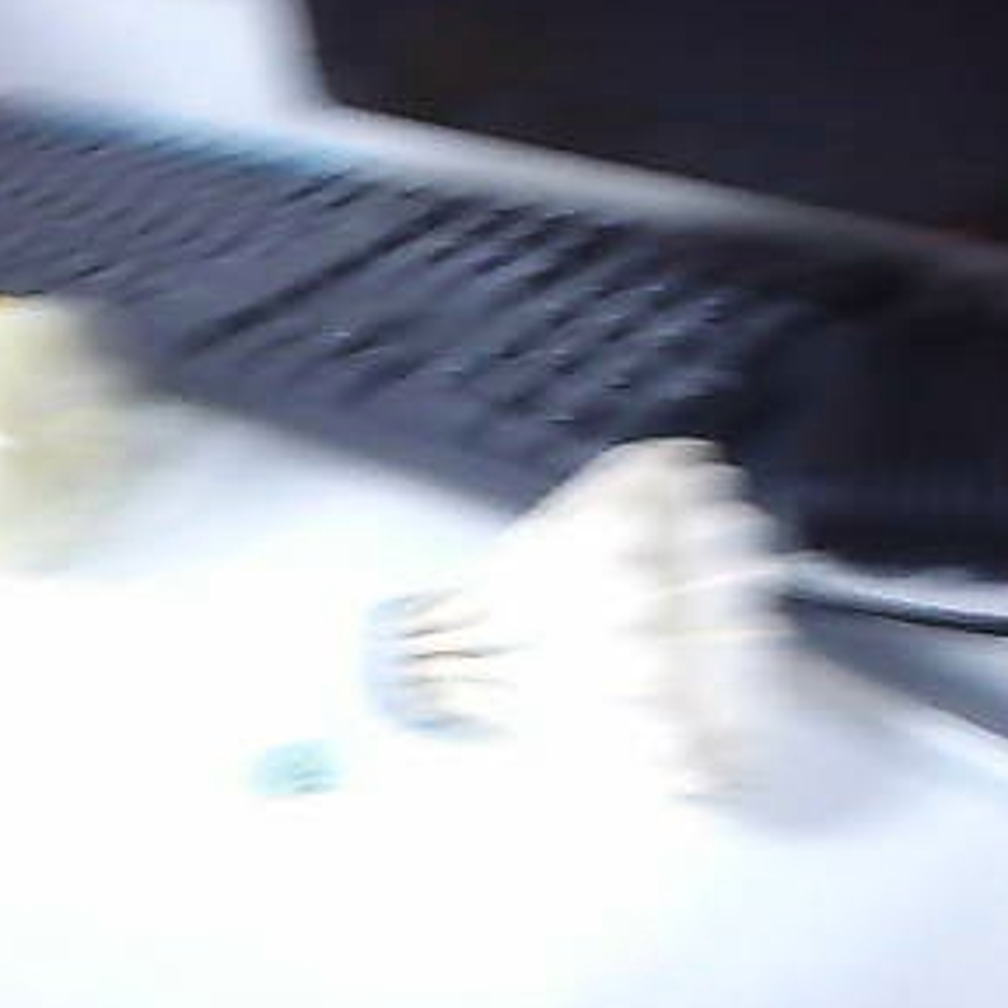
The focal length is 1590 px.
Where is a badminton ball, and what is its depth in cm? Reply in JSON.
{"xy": [614, 635], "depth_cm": 28.0}
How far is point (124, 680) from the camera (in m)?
0.36
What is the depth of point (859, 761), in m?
0.31
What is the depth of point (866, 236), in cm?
44.2
